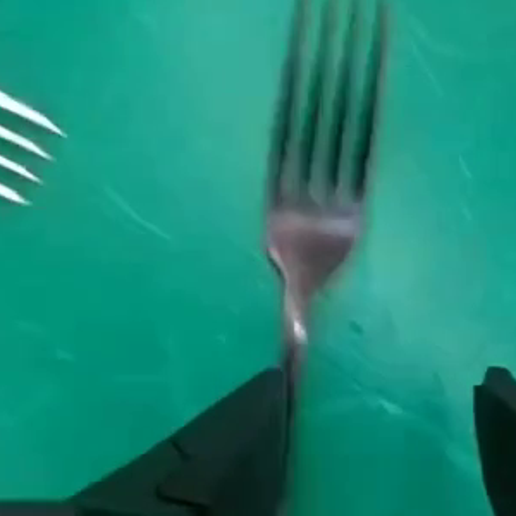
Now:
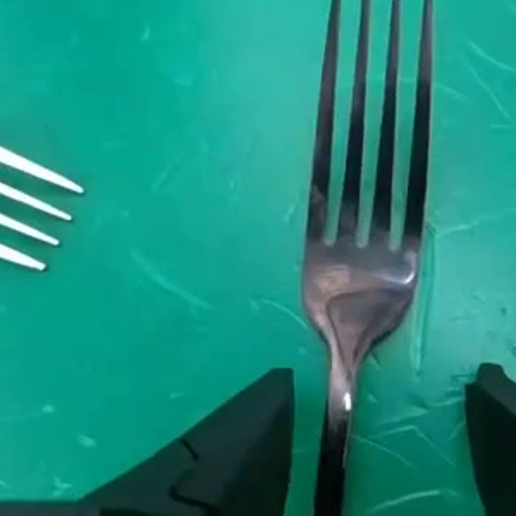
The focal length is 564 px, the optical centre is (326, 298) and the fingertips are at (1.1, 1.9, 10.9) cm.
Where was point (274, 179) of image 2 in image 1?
[233, 129]
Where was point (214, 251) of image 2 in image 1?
[178, 189]
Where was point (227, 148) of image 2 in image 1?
[198, 101]
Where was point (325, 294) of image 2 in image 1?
[282, 236]
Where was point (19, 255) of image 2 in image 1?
[2, 188]
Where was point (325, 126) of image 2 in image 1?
[288, 90]
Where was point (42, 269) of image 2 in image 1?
[23, 203]
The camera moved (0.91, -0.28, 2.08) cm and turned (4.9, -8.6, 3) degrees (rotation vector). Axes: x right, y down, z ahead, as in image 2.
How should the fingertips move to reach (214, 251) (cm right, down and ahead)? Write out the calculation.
Same point in image 1: (178, 189)
Lens distortion: small
With the camera's turn undone = (178, 189) rotated by (-4.9, 8.6, -3) degrees = (263, 246)
Disparity in x = 263 − 214 = 49 px
Pixels from centre = 263 − 326 = -63 px
Depth = (focal length × move right − pixels from centre × move ahead) ÷ disparity = (564 × 0.91 − (-63) × 2.08) ÷ 49 = (513.24 − (-131.04)) ÷ 49 = 644.28 ÷ 49 = 13.1 cm
Right of the camera = (x − centre x) × depth ÷ focal length = (214 − 326) × 13.1 ÷ 564 = -2.6 cm
Down from the camera = (y − centre y) × depth ÷ focal length = (251 − 298) × 13.1 ÷ 564 = -1.1 cm
From the fingertips = (right, down, depth) − fingertips = (-2.6, -1.1, 13.1) − (1.1, 1.9, 10.9) = (-3.7, -3.0, 2.2) cm
Is that point where the fingertips would close? no
